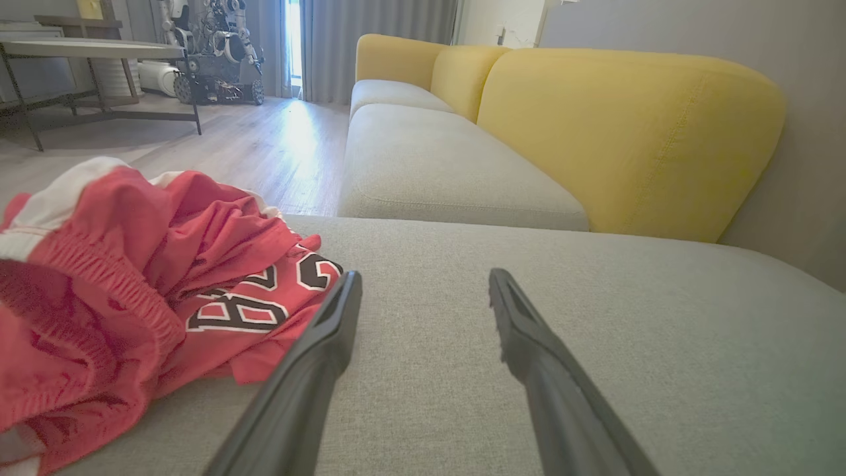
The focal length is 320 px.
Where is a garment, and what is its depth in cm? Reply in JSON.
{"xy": [132, 291], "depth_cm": 15.5}
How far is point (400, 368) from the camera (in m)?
0.247
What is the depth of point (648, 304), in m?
0.353
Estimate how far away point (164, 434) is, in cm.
18.9
